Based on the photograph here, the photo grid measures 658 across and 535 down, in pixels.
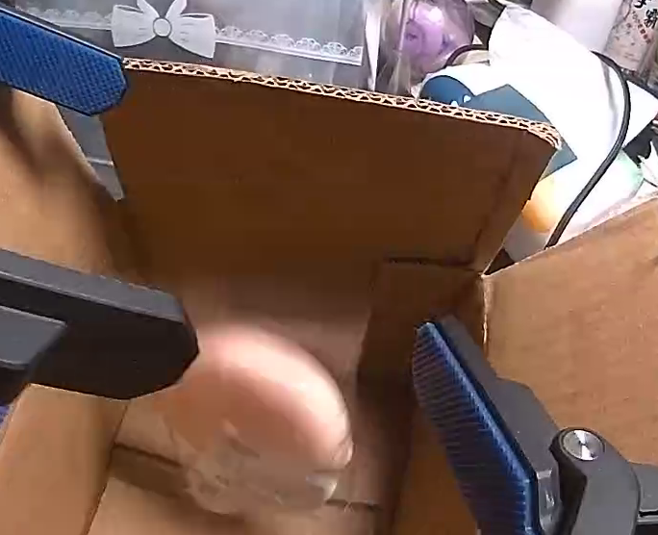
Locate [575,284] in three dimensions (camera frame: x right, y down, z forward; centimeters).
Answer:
(7.2, 0.7, 16.2)

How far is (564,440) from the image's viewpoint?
8.4 centimetres

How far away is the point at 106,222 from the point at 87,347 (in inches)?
5.70

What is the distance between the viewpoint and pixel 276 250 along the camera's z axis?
0.691ft

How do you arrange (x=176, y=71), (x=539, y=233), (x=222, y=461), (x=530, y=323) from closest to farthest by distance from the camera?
(x=176, y=71) < (x=530, y=323) < (x=222, y=461) < (x=539, y=233)

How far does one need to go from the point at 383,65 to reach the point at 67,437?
0.934ft

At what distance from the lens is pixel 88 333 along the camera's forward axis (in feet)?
0.234

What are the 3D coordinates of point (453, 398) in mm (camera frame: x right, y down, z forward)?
(23, 24, 104)

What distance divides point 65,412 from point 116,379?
143 millimetres

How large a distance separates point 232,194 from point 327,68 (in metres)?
0.152

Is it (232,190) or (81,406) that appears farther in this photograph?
(81,406)

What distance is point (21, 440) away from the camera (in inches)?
6.63

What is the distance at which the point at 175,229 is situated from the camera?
20.9 cm

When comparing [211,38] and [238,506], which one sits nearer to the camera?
[238,506]

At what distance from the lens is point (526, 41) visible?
0.309 m

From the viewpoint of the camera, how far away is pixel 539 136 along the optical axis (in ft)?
0.472

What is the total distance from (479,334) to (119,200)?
13.6 centimetres

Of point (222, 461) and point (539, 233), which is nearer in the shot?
point (222, 461)

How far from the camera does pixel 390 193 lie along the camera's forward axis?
0.174 meters

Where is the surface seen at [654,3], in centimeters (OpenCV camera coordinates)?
(25.1, -17.6, 35.9)

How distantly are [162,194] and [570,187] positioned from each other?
20.1 centimetres

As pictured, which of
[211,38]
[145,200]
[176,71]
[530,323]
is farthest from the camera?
[211,38]

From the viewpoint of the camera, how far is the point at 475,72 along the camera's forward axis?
1.031 ft
